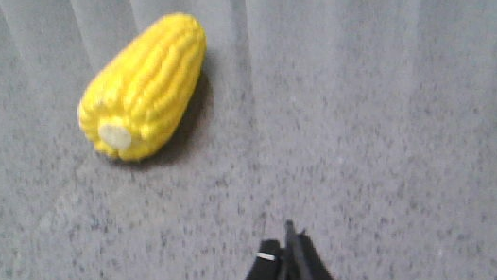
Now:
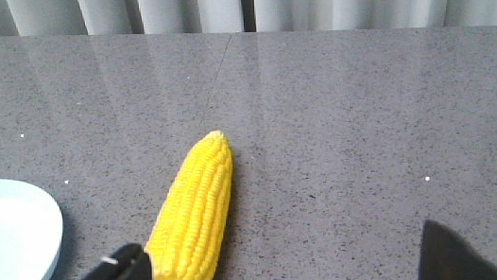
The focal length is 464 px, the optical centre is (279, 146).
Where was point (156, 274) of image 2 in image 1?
[96, 104]
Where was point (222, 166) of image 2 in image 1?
[192, 34]
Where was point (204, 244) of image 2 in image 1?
[162, 83]
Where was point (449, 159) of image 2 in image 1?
[456, 48]
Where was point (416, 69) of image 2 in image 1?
out of view
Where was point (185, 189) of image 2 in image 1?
[144, 42]
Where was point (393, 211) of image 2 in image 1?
[393, 86]
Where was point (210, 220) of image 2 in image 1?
[171, 67]
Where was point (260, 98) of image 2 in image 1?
[243, 14]
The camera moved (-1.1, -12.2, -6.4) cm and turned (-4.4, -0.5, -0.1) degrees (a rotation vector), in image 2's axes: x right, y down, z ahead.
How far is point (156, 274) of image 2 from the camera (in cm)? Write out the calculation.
Match in image 1: (96, 104)
Lens distortion: small
Without the rotation = (96, 104) rotated by (4.4, 0.5, 0.1) degrees = (99, 68)
Parallax in y = 68 - 274 = -206 px
Pixels from centre = 68 - 146 = -78 px
Depth = (focal length * move down - pixels from centre * move ahead) / parallax = (464 * (-12.2) - (-78) * (-6.4)) / (-206) = (-5660.8 - 499.2) / (-206) = -6160 / (-206) = 29.9 cm
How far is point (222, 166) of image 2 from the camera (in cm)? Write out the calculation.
Match in image 1: (192, 34)
Lens distortion: small
Without the rotation = (192, 34) rotated by (4.4, 0.5, 0.1) degrees = (195, -4)
Parallax in y = -4 - 166 = -170 px
Pixels from centre = -4 - 146 = -150 px
Depth = (focal length * move down - pixels from centre * move ahead) / parallax = (464 * (-12.2) - (-150) * (-6.4)) / (-170) = (-5660.8 - 960) / (-170) = -6620.8 / (-170) = 38.9 cm
